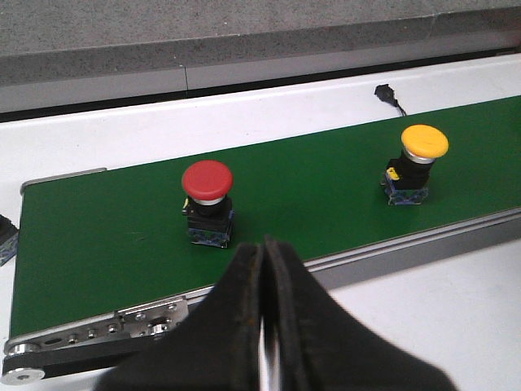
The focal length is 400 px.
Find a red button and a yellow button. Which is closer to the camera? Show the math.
Red button: pixel (207, 181), depth: about 29.8 cm
Yellow button: pixel (422, 140), depth: about 34.2 cm
Comparison: 29.8 < 34.2
Closer to the camera: red button
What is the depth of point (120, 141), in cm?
52.7
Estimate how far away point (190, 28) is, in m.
0.531
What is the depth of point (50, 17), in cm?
53.2
